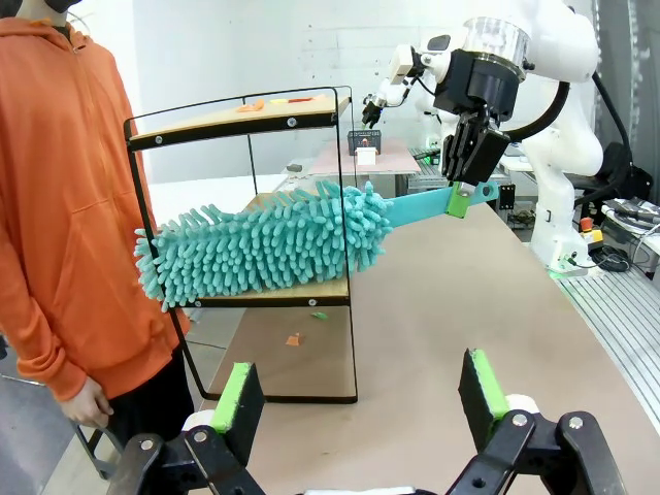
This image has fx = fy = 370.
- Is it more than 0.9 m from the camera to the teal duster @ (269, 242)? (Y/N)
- N
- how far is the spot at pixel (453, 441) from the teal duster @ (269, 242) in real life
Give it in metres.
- 0.300 m
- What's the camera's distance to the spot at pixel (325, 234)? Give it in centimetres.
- 37.2 cm
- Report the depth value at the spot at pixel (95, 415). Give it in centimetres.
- 50.8 cm
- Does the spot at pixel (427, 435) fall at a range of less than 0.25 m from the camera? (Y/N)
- N
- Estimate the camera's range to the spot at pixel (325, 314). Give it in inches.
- 24.7 in
